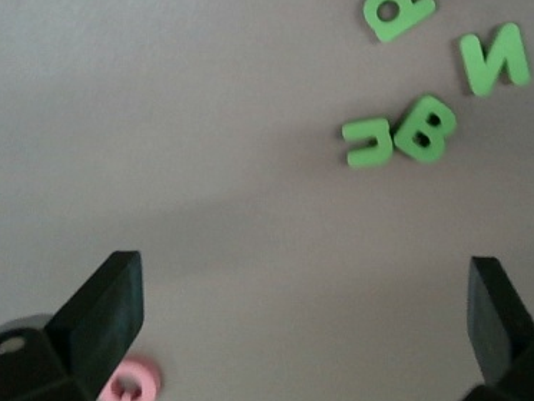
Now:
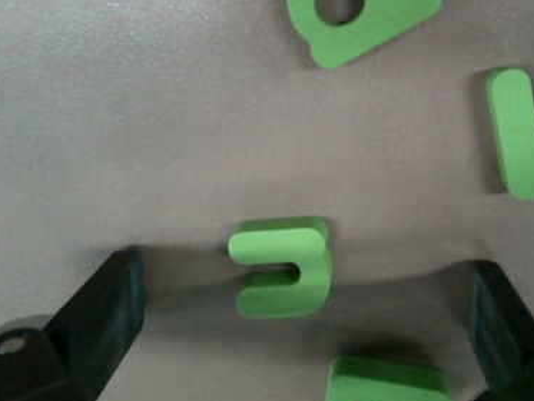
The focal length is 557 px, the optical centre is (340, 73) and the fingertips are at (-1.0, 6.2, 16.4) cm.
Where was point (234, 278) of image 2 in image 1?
[342, 150]
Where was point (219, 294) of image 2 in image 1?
[332, 160]
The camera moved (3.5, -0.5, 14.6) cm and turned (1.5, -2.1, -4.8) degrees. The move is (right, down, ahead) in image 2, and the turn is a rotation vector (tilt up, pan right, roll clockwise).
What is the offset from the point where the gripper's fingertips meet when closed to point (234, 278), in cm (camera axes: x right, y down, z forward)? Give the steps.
Match in image 1: (342, 150)
Lens distortion: small
Corrected for the turn = (342, 150) rotated by (-1.5, 2.1, 4.8) degrees = (355, 166)
Disparity in x = 355 - 234 = 121 px
Pixels from centre = 355 - 340 = 15 px
Depth = (focal length × move right - pixels from centre × move ahead) / disparity = (557 × 3.5 - 15 × 14.6) / 121 = (1949.5 - 219) / 121 = 1730.5 / 121 = 14.3 cm
Right of the camera = (x - centre x) × depth / focal length = (234 - 340) × 14.3 / 557 = -2.7 cm
Down from the camera = (y - centre y) × depth / focal length = (278 - 73) × 14.3 / 557 = 5.3 cm
Offset = (right, down, depth) - fingertips = (-2.7, 5.3, 14.3) - (-1.0, 6.2, 16.4) = (-1.7, -0.9, -2.1) cm
Would the fingertips close on that exact spot? maybe
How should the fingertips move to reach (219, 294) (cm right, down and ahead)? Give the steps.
Match in image 1: (332, 160)
Lens distortion: small
Corrected for the turn = (332, 160) rotated by (-1.5, 2.1, 4.8) degrees = (345, 175)
Disparity in x = 345 - 219 = 126 px
Pixels from centre = 345 - 340 = 5 px
Depth = (focal length × move right - pixels from centre × move ahead) / disparity = (557 × 3.5 - 5 × 14.6) / 126 = (1949.5 - 73) / 126 = 1876.5 / 126 = 14.9 cm
Right of the camera = (x - centre x) × depth / focal length = (219 - 340) × 14.9 / 557 = -3.2 cm
Down from the camera = (y - centre y) × depth / focal length = (294 - 73) × 14.9 / 557 = 5.9 cm
Offset = (right, down, depth) - fingertips = (-3.2, 5.9, 14.9) - (-1.0, 6.2, 16.4) = (-2.2, -0.3, -1.5) cm
Would the fingertips close on that exact spot? maybe
